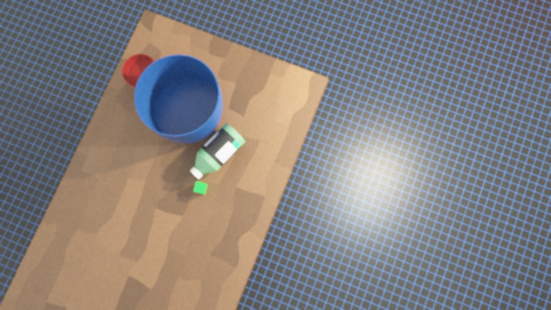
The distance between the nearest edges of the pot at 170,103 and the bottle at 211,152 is 1cm.
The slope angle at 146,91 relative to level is 86°.
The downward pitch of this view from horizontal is 79°.
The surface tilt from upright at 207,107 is 90°.
